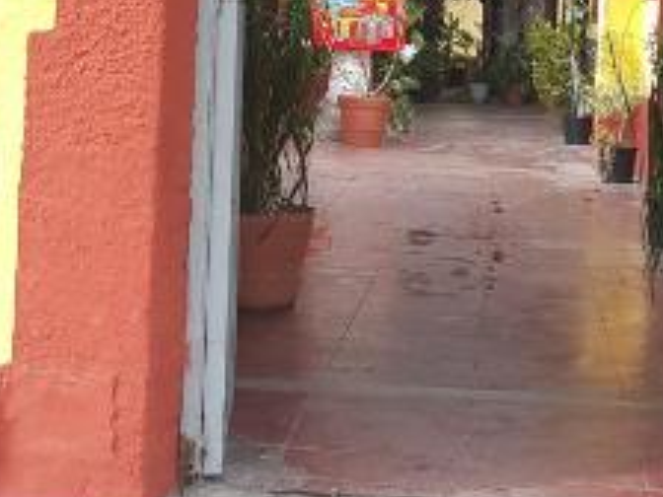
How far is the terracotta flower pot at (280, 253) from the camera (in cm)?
558.6
